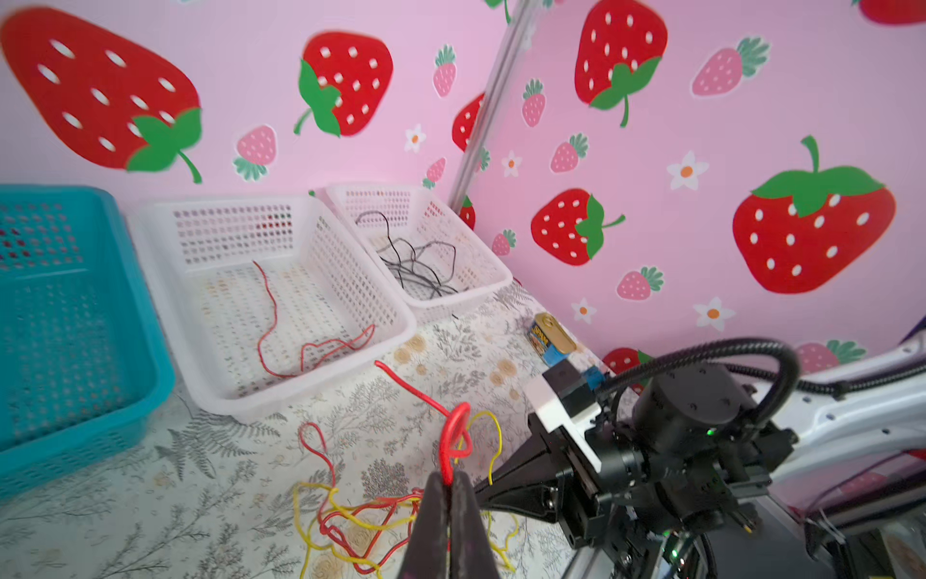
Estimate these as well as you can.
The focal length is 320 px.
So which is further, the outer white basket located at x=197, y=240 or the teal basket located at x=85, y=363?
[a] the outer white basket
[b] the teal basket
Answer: [a]
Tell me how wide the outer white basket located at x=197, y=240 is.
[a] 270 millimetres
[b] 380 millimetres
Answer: [a]
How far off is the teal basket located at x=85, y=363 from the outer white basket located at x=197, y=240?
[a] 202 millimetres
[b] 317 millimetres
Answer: [a]
